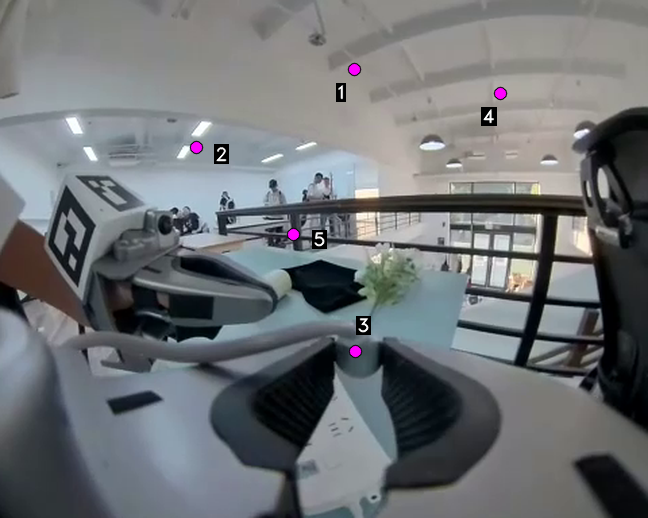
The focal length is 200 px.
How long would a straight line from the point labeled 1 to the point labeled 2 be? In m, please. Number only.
4.38

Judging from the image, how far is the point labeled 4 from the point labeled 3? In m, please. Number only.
5.78

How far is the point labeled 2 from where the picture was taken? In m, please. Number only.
4.64

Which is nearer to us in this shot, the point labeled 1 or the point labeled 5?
point labeled 5

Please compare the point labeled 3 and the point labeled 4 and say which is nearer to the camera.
point labeled 3

